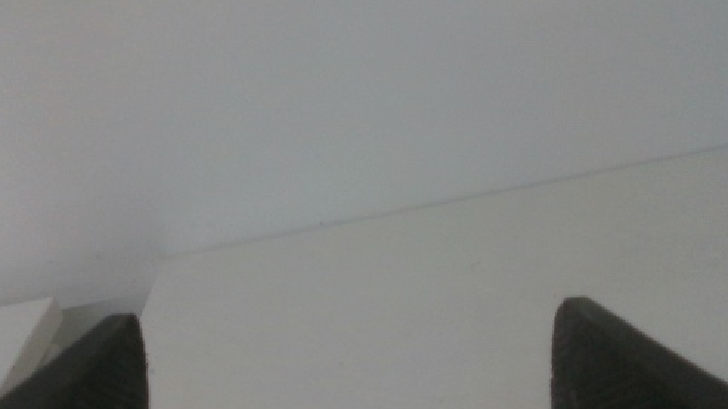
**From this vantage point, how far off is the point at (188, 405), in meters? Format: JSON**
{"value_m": 0.476}

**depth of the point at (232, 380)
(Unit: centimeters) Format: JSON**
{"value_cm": 49.1}

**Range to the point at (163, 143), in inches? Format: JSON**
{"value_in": 25.0}

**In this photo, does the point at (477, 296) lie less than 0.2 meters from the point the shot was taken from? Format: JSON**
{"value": false}

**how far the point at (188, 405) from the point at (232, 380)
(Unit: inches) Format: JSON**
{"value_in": 1.4}

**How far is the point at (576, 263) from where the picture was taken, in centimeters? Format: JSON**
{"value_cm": 53.9}

